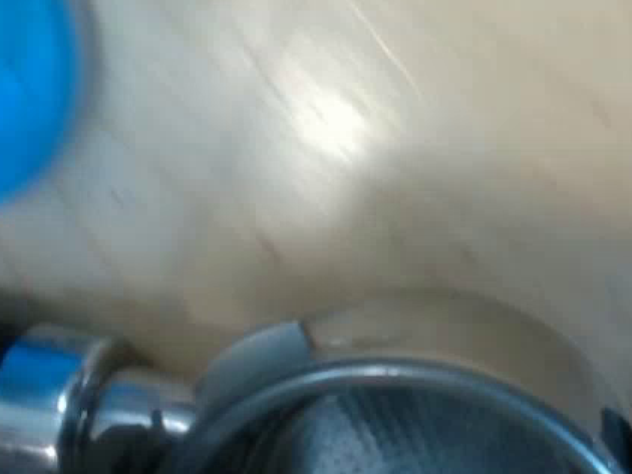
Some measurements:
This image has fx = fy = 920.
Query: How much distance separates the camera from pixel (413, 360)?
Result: around 9.5 centimetres
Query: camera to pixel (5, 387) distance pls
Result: around 12.9 centimetres
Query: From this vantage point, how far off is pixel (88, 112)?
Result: around 13.6 centimetres
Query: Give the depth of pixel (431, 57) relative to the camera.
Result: around 11.9 centimetres
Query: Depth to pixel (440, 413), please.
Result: around 11.4 centimetres
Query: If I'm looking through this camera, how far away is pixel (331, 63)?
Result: around 12.3 centimetres
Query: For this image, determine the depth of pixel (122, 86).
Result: around 13.3 centimetres
